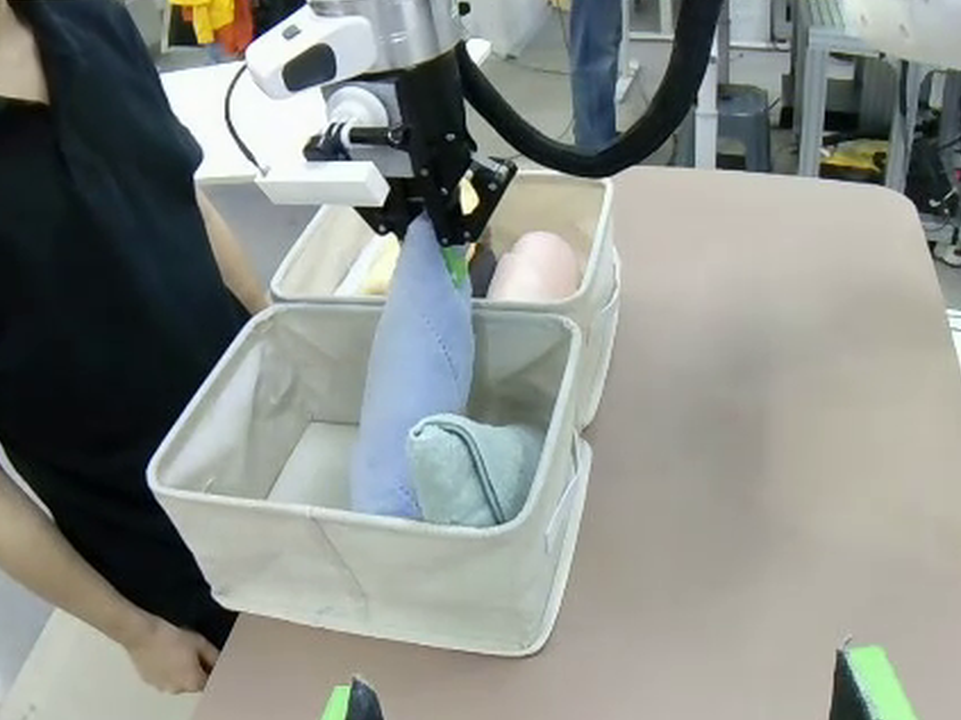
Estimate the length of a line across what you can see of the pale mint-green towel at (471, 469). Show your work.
Actual size ≈ 6.5 cm
Edge pixels: (466, 526), (477, 422)
Size in pixels = √((477 − 466)² + (526 − 422)²) = 105 px
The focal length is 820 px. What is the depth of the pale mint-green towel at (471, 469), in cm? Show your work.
Distance = focal length × actual size / size in pixels = 820 × 6.5 / 105 = 50.8 cm
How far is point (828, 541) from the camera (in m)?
0.621
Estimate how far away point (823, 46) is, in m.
1.936
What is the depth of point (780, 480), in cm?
66.7
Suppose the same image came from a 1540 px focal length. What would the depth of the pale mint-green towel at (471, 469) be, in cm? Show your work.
Distance = focal length × actual size / size in pixels = 1540 × 6.5 / 105 = 95.3 cm
